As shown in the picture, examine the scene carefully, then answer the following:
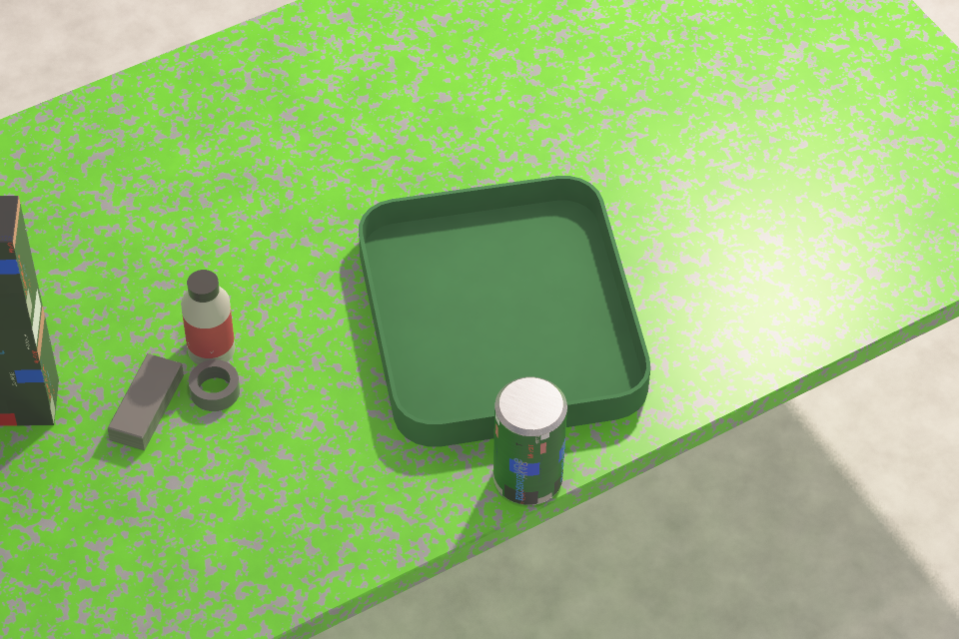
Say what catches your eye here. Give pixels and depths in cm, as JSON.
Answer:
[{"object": "tray", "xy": [500, 306], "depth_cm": 242.4}, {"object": "can", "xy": [529, 440], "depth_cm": 219.5}]

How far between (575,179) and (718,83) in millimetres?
236

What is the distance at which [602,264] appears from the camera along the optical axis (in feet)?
8.066

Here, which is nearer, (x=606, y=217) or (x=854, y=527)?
(x=606, y=217)

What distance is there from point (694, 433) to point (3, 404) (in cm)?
66.1

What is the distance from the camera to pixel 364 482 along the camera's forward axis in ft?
7.537

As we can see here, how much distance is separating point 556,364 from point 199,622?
440 mm

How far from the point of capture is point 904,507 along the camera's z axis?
3.053 meters

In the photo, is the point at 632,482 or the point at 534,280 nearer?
the point at 534,280

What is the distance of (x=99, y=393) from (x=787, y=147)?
0.767 meters

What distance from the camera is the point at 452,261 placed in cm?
245.9

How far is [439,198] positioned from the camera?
2.471m

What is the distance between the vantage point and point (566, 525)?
3.032 metres

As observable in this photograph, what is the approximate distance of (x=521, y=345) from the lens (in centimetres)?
239.4

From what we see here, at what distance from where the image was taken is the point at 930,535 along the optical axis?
3.028 metres

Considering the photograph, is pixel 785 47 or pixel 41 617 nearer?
pixel 41 617

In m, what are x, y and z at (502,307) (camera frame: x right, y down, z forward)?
(0.023, -0.012, 2.424)

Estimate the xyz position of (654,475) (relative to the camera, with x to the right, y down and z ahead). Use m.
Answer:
(0.222, 0.198, 3.079)
